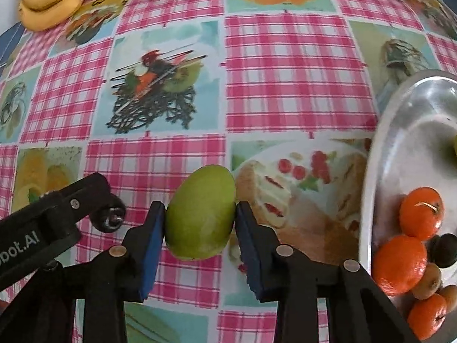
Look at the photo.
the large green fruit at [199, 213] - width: 34 mm
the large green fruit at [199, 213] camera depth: 107 mm
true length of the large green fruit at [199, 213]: 49 mm
